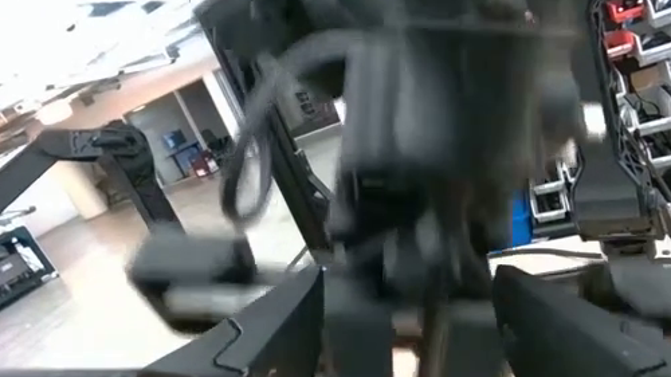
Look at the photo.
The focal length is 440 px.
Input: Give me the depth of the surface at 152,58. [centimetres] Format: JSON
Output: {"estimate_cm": 511}
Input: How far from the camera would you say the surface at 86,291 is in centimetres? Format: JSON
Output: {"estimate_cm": 444}
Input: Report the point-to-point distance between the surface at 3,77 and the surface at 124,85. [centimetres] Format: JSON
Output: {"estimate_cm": 110}
